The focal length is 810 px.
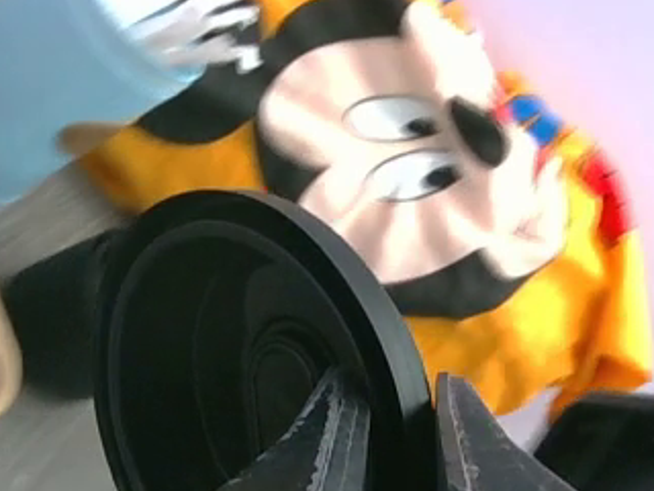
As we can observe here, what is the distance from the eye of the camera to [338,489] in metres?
0.090

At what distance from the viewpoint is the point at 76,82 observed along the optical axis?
0.476m

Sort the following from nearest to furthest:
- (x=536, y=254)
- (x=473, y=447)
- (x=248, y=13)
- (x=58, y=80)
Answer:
(x=473, y=447), (x=58, y=80), (x=248, y=13), (x=536, y=254)

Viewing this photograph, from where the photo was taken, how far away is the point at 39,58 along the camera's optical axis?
0.472 m

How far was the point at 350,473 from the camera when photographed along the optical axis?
0.096 m

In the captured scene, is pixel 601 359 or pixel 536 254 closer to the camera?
pixel 536 254

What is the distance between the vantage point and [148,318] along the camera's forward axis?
7.05 inches

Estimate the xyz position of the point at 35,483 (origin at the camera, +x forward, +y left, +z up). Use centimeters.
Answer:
(45.4, 16.0, -13.2)

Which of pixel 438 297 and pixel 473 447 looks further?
pixel 438 297

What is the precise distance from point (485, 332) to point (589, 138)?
0.217 meters

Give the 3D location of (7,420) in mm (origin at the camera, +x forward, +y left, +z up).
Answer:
(461, 177, -98)

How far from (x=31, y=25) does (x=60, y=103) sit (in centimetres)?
4.4

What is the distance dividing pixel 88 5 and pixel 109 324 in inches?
12.63

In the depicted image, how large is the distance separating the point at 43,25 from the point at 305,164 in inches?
8.48

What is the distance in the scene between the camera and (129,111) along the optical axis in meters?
0.501

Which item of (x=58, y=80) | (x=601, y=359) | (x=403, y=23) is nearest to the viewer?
(x=58, y=80)

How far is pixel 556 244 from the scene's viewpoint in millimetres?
645

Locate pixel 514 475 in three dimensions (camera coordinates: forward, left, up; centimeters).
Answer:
(9.0, -2.2, -2.7)

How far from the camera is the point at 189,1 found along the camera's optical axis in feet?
1.725

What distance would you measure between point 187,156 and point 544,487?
55.9cm

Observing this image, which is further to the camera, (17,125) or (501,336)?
(501,336)

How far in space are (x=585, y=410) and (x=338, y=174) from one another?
1.286ft

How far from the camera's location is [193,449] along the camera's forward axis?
184 mm
